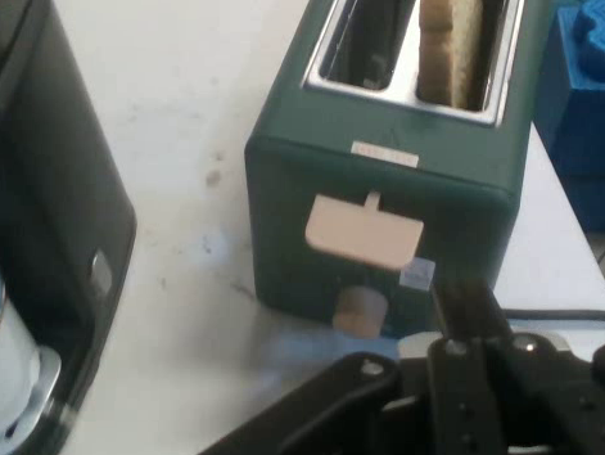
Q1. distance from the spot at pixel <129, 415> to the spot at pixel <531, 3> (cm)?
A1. About 30.9 cm.

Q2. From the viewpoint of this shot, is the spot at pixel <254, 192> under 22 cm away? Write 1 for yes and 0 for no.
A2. 0

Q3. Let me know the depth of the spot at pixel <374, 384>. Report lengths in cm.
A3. About 13.1 cm.

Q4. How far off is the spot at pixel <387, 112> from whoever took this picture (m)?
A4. About 0.354 m.

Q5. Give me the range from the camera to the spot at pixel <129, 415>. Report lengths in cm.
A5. About 43.6 cm.

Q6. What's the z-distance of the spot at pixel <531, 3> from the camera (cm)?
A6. About 40.0 cm.

